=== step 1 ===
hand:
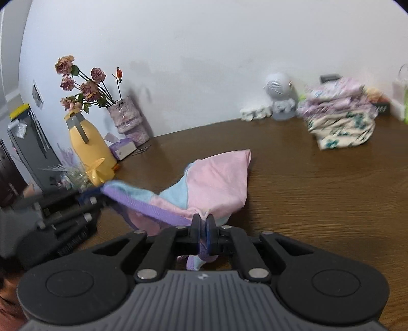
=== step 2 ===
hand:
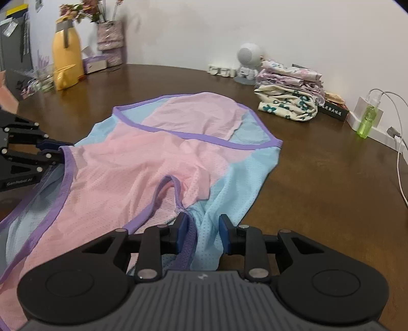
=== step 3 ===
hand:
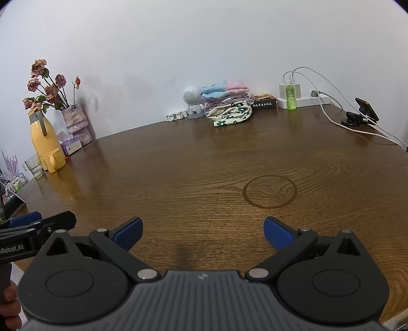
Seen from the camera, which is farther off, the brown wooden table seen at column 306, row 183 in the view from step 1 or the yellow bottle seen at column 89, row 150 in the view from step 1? the yellow bottle
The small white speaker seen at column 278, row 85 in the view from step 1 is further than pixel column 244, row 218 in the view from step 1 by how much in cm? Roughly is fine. 17 cm
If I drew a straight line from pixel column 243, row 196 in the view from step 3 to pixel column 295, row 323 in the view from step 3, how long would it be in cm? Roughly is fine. 23 cm
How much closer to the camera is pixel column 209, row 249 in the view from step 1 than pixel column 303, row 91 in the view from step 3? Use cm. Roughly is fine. 54 cm
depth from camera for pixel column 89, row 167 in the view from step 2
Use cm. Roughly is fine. 21 cm
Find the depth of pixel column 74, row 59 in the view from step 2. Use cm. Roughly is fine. 56 cm
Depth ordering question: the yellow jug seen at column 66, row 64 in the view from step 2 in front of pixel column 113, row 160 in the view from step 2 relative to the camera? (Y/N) N
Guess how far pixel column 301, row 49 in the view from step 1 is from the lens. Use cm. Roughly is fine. 39 cm
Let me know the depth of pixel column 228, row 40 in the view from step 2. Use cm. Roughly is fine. 53 cm
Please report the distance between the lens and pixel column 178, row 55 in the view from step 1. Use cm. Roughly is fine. 59 cm
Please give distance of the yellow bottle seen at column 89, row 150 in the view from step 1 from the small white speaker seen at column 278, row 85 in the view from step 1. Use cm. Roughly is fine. 72 cm
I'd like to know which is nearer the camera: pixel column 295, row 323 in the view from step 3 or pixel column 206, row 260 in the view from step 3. pixel column 295, row 323 in the view from step 3
